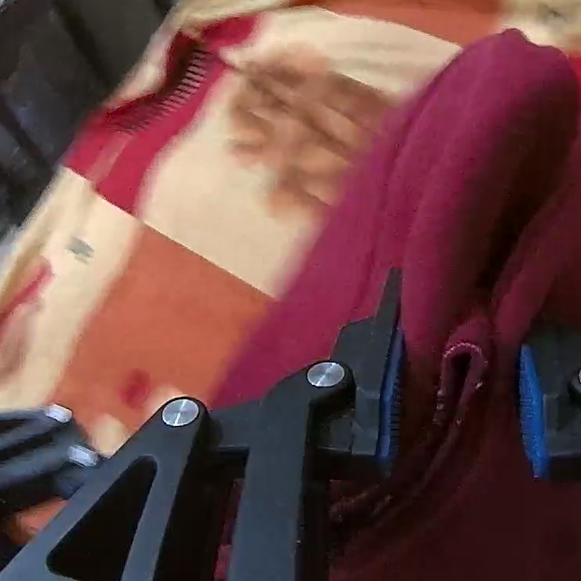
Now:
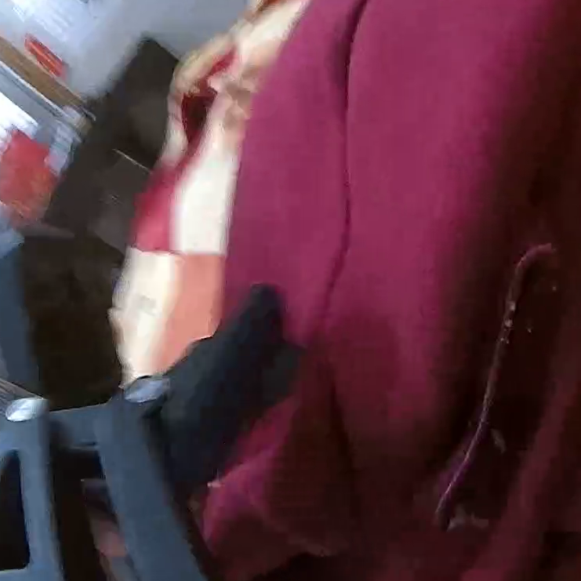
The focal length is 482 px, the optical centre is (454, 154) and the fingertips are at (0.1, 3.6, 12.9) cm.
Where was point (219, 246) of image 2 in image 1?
[215, 254]
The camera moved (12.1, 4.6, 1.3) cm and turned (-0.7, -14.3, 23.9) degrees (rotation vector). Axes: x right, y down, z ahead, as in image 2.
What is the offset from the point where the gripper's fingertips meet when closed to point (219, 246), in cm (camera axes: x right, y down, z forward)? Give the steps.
Same point in image 1: (215, 254)
Lens distortion: significant, but it mostly cancels in the depth
With the camera's turn undone = (215, 254) rotated by (0.7, 14.3, -23.9) degrees = (402, 299)
Disparity in x = 402 − 219 = 183 px
Pixels from centre = 402 − 454 = -52 px
Depth = (focal length × move right − pixels from centre × move ahead) / disparity = (482 × 12.1 − (-52) × 1.3) / 183 = (5832.2 − (-67.6)) / 183 = 5899.8 / 183 = 32.2 cm
Right of the camera ≈ -17.4 cm
Down from the camera ≈ 6.8 cm
Offset = (right, down, depth) − fingertips = (-17.4, 6.8, 32.2) − (0.1, 3.6, 12.9) = (-17.5, 3.2, 19.3) cm
Between the fingers? no
